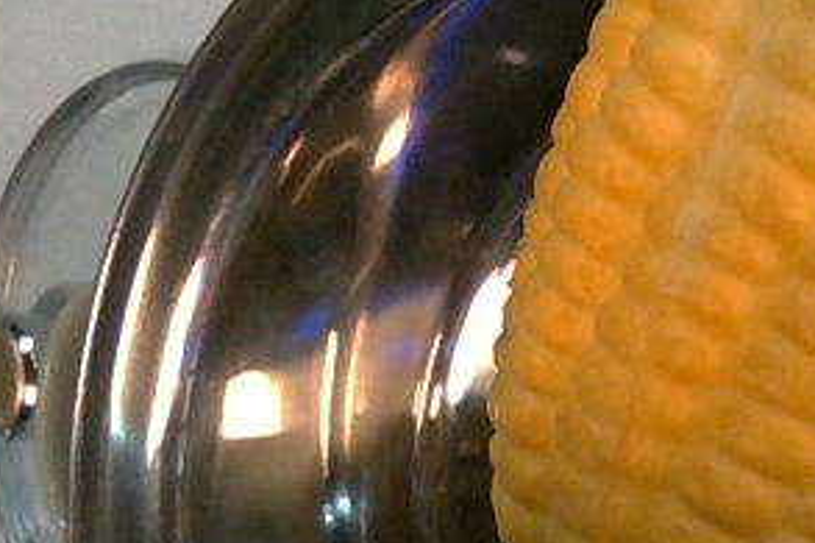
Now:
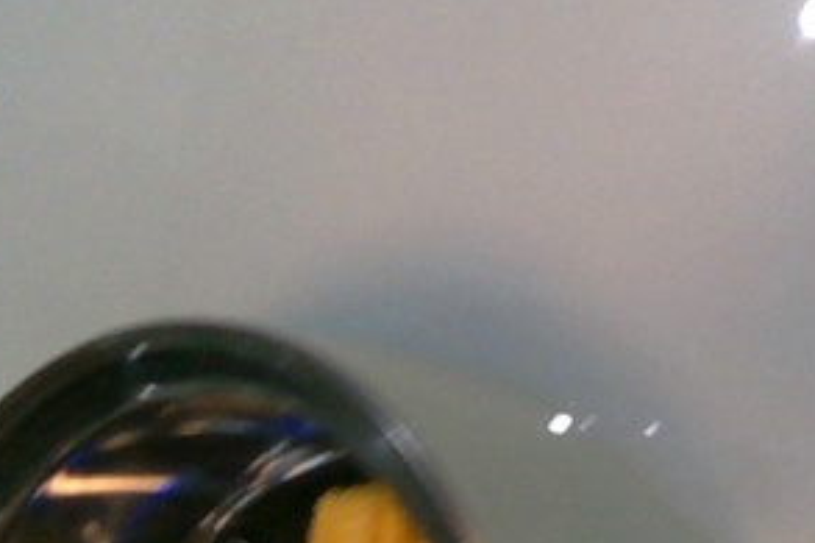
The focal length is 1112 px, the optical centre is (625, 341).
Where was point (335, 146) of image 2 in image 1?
out of view
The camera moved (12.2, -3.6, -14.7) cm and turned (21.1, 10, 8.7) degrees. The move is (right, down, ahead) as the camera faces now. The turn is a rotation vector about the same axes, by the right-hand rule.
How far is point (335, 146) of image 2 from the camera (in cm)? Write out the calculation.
In image 1: out of view, so can't triangulate
Depth by eye ≈ 49.6 cm
